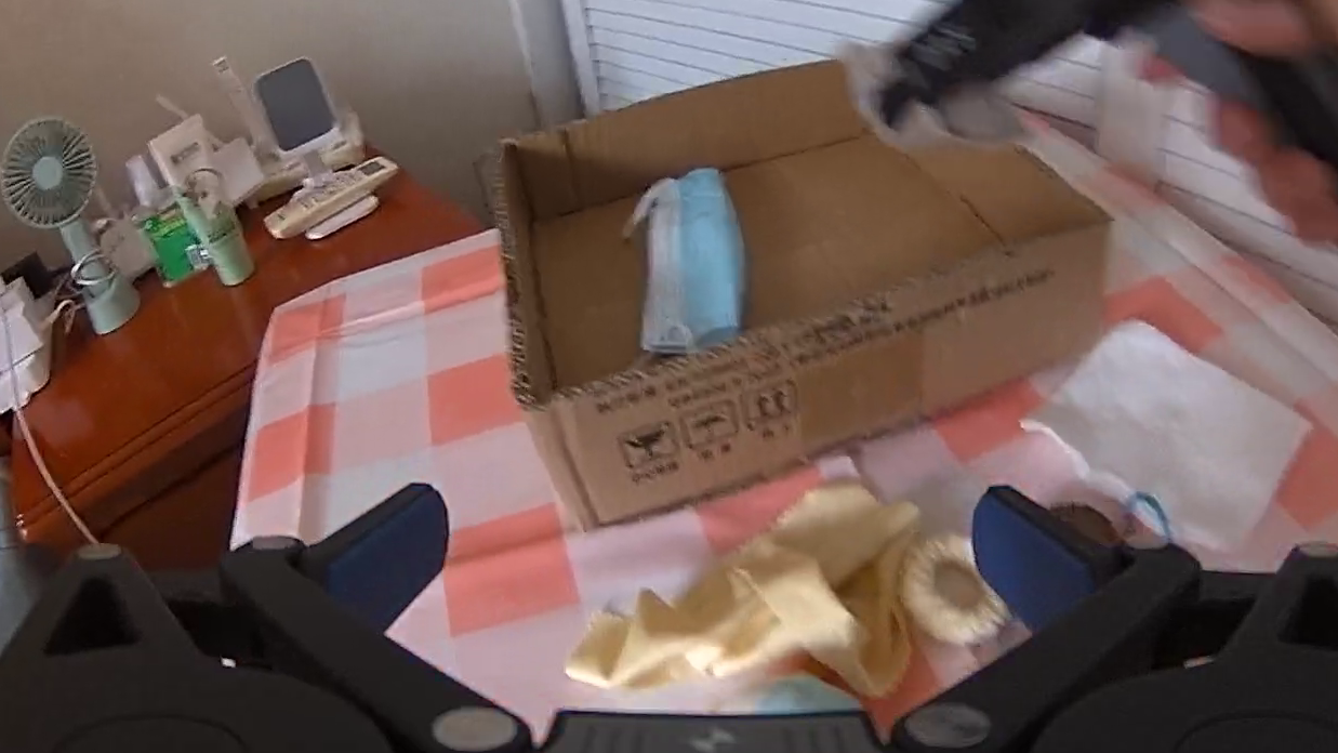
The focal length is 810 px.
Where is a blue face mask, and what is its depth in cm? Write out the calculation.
Position in the image: (693, 308)
Opposite edges: (648, 266), (743, 254)
Size in pixels = √((743 − 648)² + (266 − 254)²) = 96 px
Real size ≈ 4.8 cm
Depth = focal length × real size ÷ size in pixels = 810 × 4.8 ÷ 96 = 40.5 cm
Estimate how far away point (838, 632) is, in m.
0.240
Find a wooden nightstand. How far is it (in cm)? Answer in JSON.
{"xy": [140, 411], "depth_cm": 51.7}
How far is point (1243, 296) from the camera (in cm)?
37.3
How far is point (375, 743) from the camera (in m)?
0.053
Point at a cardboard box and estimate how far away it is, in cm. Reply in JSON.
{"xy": [885, 313], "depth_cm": 29.9}
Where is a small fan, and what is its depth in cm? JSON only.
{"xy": [50, 161], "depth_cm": 54.5}
